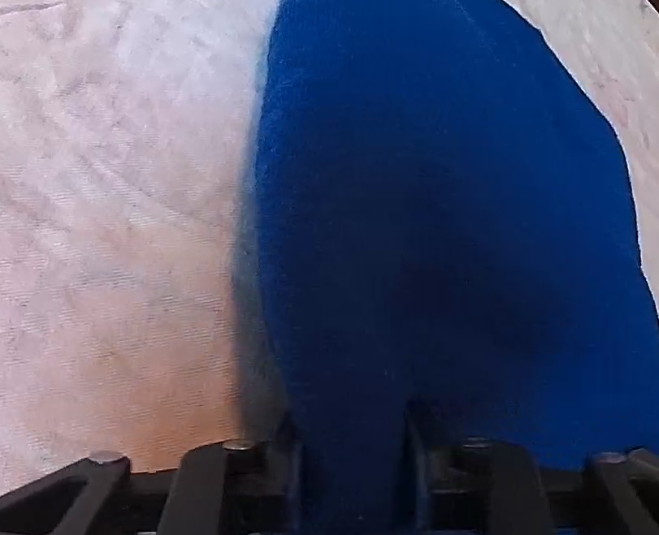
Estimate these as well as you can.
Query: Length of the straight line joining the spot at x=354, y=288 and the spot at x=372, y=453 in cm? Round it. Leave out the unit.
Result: 4
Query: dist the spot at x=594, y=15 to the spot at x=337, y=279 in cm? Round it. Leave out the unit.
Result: 49
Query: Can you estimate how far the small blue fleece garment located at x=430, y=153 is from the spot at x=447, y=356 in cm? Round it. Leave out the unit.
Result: 6
